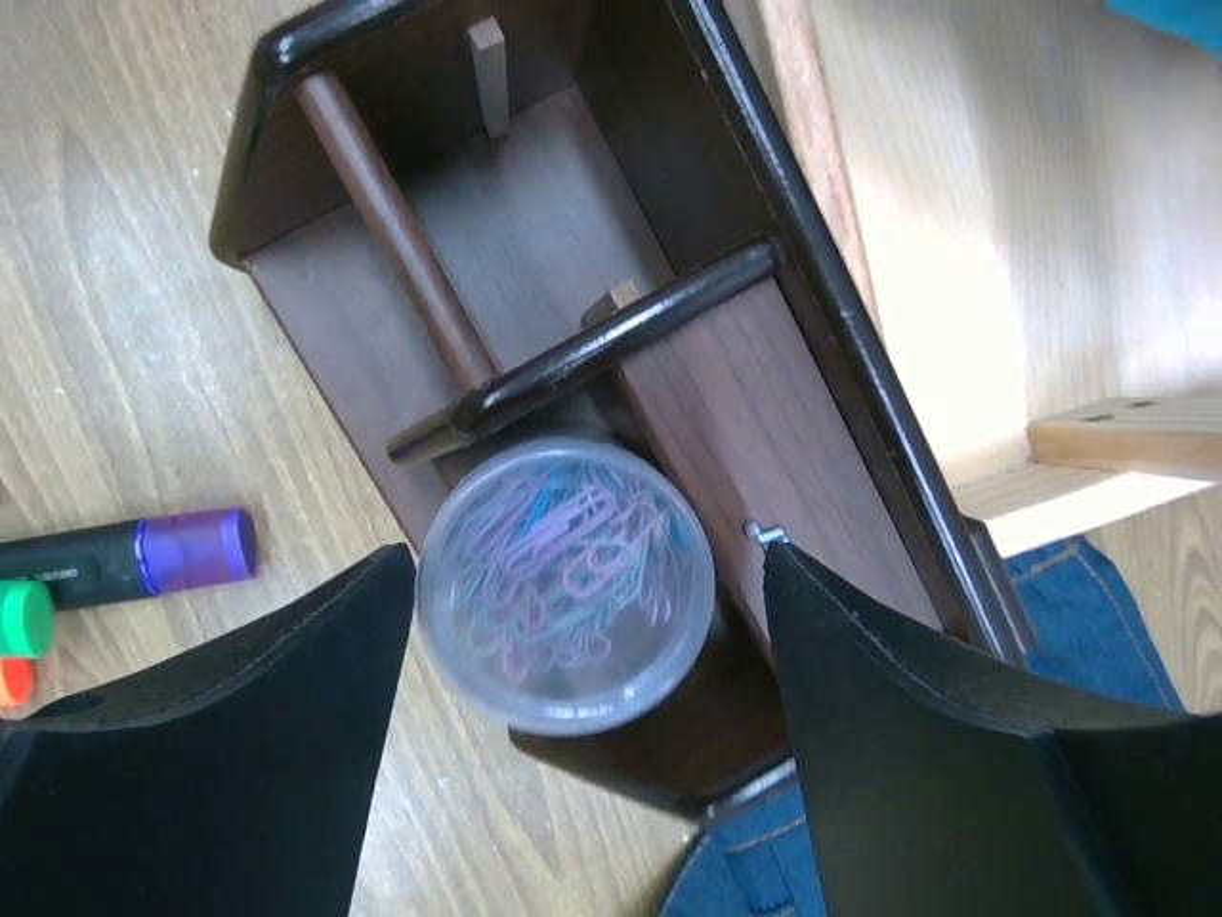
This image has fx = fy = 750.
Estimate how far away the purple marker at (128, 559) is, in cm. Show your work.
True size ≈ 2.6 cm
Opposite edges: (122, 524), (135, 599)
Apparent size = √((135 − 122)² + (599 − 524)²) = 76 px
Distance from the camera = focal length × true size / apparent size = 750 × 2.6 / 76 = 25.7 cm
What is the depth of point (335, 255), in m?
0.223
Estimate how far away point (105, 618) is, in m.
0.263
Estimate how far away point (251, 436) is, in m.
0.266
